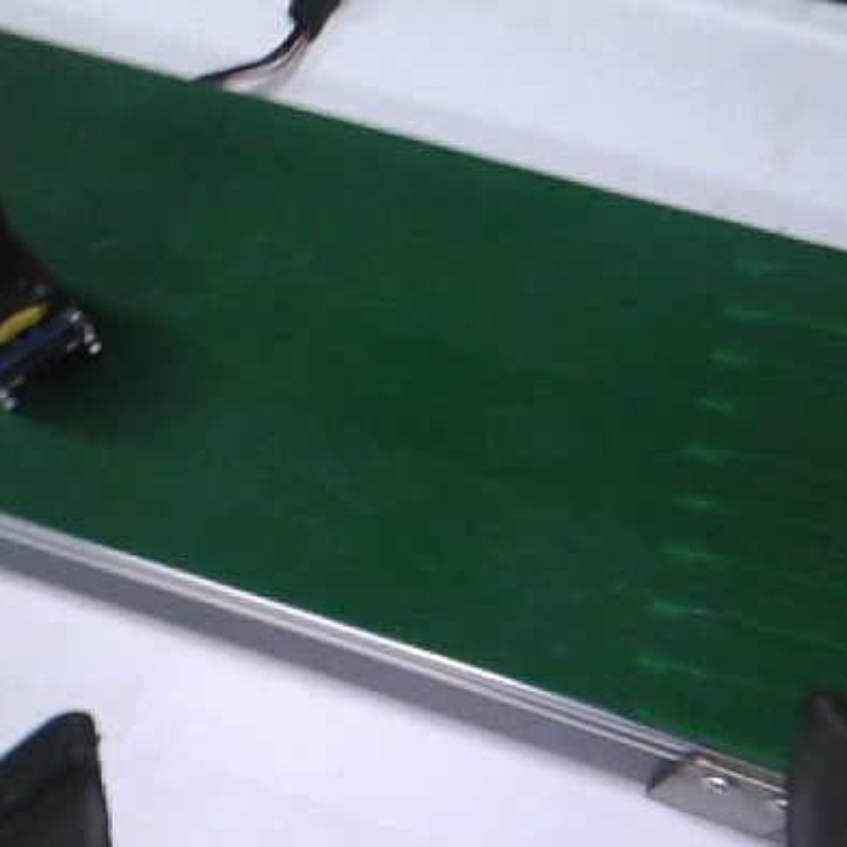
For someone behind the camera facing the same way, is the green conveyor belt near (x=679, y=469) on their left-hand side?
=> no
If you were aiming the camera, would you swing it right or left to put the green conveyor belt near (x=679, y=469) dead centre?
=> right
